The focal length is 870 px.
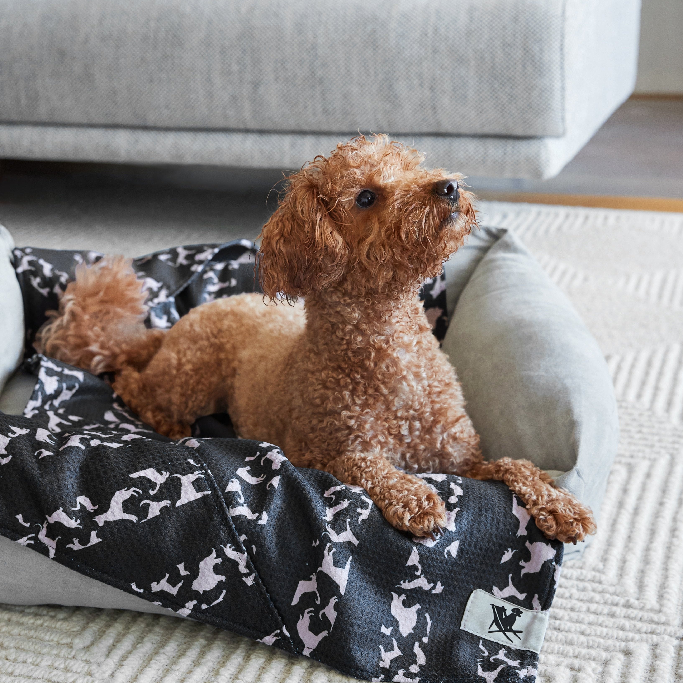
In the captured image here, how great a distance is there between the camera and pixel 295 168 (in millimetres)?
2273

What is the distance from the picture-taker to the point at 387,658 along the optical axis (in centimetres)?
94

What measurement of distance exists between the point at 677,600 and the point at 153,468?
648 mm

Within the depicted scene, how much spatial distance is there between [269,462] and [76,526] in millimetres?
229

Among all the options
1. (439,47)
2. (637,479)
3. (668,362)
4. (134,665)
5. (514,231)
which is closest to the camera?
(134,665)

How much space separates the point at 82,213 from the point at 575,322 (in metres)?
1.68

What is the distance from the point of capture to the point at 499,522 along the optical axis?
0.98m

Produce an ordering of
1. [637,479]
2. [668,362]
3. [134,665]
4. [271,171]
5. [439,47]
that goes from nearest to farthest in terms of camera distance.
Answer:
[134,665] < [637,479] < [668,362] < [439,47] < [271,171]

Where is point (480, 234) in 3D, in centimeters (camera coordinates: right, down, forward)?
(27, -21, 171)

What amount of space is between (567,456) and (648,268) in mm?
1170

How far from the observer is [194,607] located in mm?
966

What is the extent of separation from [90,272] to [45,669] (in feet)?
2.34

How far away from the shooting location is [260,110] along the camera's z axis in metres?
2.11

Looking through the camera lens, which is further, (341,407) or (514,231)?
(514,231)

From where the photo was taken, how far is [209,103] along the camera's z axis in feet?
7.03

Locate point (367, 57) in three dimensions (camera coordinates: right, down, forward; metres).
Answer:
(0.06, -0.65, 2.01)

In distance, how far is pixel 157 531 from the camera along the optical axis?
966 millimetres

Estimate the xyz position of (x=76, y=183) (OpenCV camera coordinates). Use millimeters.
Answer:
(-869, -517, 2852)

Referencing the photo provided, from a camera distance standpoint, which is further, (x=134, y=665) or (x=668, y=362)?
(x=668, y=362)

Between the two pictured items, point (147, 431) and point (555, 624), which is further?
point (147, 431)

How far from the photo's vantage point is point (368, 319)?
1.06 meters

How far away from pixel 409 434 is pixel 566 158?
1.20m

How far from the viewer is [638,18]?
9.58ft
